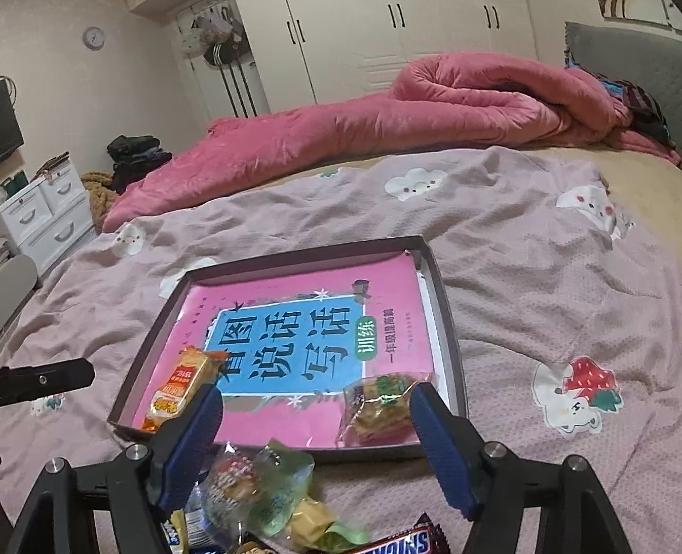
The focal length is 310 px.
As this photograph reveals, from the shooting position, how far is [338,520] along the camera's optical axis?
0.494ft

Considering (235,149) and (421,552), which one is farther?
(235,149)

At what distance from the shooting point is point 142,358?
272 millimetres

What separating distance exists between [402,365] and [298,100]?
2.623 m

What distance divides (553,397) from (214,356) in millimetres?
302

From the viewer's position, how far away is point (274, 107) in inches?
92.71

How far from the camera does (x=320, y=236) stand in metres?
0.399

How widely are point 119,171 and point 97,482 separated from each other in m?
2.169

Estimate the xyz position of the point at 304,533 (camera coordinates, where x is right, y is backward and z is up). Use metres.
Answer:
(-0.019, -0.135, -0.149)

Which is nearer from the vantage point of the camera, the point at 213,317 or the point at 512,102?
the point at 213,317

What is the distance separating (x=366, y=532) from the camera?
14.2 centimetres

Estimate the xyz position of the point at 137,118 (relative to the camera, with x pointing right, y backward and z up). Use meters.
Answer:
(-1.667, -1.968, 1.395)

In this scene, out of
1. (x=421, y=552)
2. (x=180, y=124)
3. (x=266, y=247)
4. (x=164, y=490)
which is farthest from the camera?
(x=180, y=124)

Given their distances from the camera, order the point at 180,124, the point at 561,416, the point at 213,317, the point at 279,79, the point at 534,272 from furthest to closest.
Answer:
the point at 180,124 → the point at 279,79 → the point at 213,317 → the point at 534,272 → the point at 561,416

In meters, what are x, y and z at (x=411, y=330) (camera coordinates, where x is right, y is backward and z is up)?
(0.063, -0.267, -0.046)

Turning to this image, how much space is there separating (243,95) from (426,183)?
314.6 centimetres

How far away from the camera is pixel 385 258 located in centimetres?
34.8

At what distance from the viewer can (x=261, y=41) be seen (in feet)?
6.370

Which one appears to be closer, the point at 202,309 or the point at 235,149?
the point at 202,309

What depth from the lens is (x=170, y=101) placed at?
93.57 inches

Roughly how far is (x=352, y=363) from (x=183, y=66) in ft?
11.981

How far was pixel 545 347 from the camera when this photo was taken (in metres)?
0.221

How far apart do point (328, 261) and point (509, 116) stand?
645 millimetres
